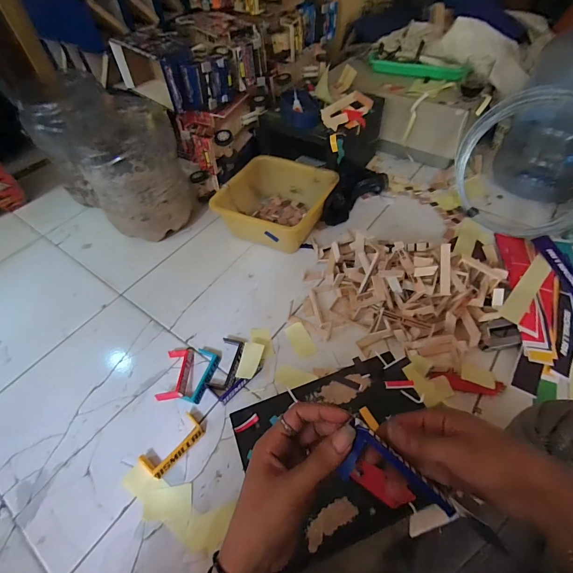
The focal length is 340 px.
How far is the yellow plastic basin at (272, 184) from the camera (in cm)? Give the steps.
Edge pixels: (216, 192), (317, 223)
Real size ≈ 28.9 cm
Apparent size = √((317 - 216)² + (223 - 192)²) = 106 px
Distance = focal length × real size / apparent size = 340 × 28.9 / 106 = 92.7 cm
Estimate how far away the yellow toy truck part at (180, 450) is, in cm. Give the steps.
Edge pixels: (147, 471), (198, 421)
Real size ≈ 13.0 cm
Apparent size = √((198 - 147)² + (471 - 421)²) = 71 px
Distance = focal length × real size / apparent size = 340 × 13.0 / 71 = 62.3 cm
